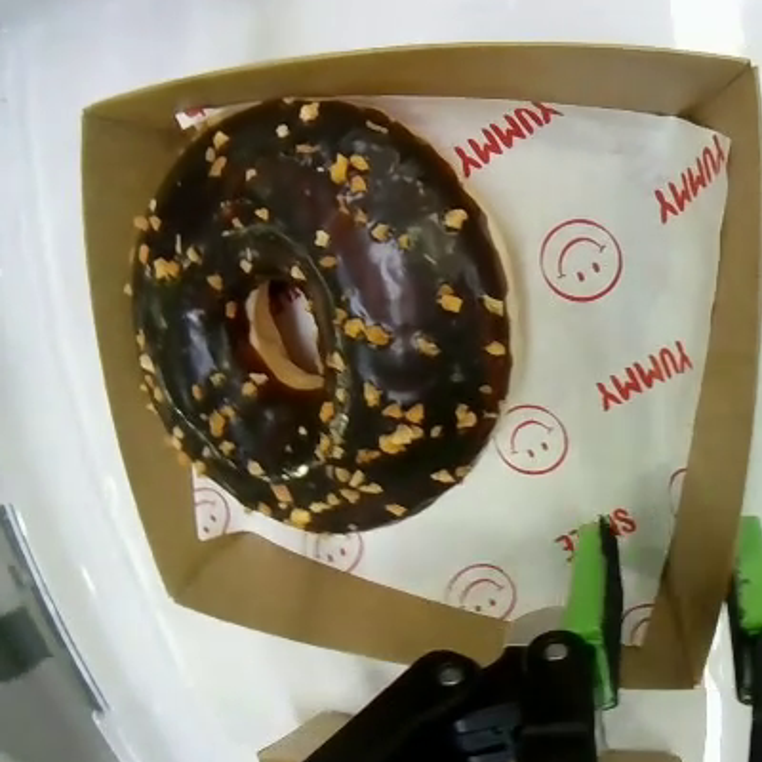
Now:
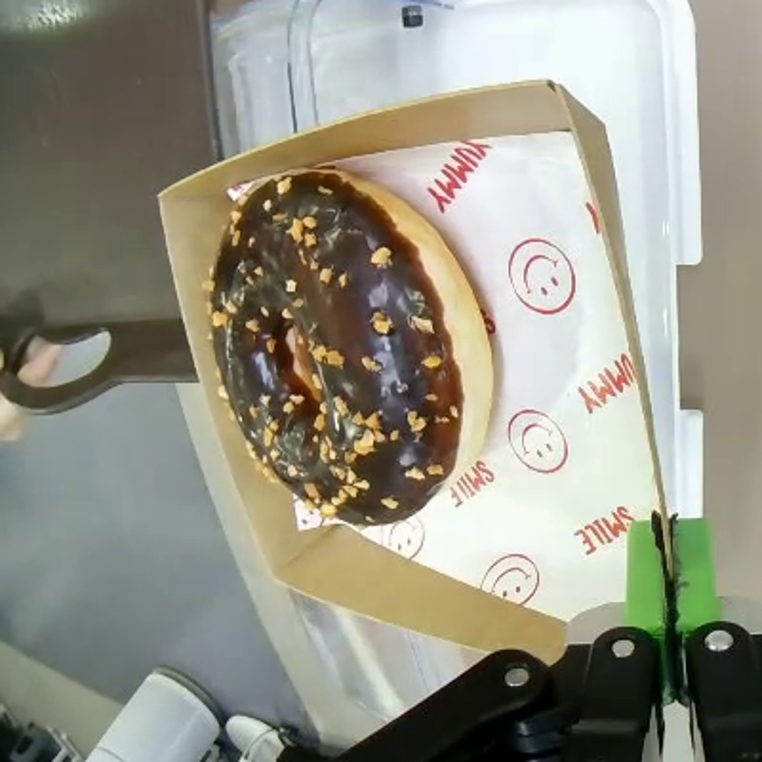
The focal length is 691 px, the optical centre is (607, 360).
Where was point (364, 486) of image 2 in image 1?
moved
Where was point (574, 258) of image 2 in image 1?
moved
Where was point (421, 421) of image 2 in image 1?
moved
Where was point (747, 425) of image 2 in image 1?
out of view
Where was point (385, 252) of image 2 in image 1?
moved
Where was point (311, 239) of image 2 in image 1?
moved
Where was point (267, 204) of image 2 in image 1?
moved
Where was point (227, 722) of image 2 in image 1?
out of view
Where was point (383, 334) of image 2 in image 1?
moved
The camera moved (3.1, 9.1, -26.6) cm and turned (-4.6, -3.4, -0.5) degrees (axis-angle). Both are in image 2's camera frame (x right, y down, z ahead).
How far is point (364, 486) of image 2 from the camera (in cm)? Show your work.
Match in image 1: it moved, so can't triangulate
Depth by eye ≈ 14.7 cm
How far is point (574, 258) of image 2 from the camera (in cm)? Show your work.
Match in image 1: it moved, so can't triangulate
Depth by eye ≈ 14.2 cm
